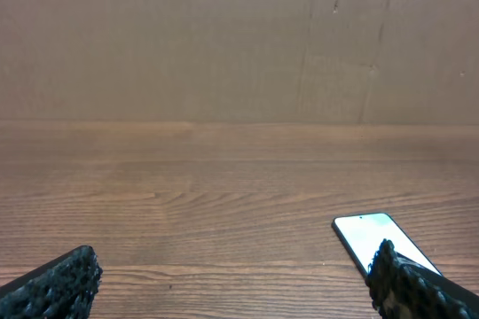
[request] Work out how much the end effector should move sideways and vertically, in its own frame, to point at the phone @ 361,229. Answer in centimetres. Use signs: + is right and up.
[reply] [14.4, -15.1]
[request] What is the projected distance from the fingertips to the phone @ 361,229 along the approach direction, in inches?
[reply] 7.8
